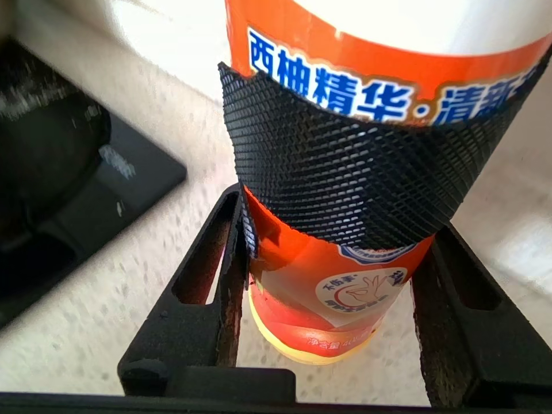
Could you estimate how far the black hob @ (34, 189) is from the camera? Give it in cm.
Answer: 22.1 cm.
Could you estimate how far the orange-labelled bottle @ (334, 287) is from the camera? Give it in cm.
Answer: 9.5 cm.
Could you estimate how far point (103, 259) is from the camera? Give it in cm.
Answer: 19.4 cm.
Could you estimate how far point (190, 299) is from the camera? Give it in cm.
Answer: 9.3 cm.
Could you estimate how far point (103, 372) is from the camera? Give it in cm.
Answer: 16.1 cm.
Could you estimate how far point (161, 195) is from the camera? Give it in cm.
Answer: 21.5 cm.
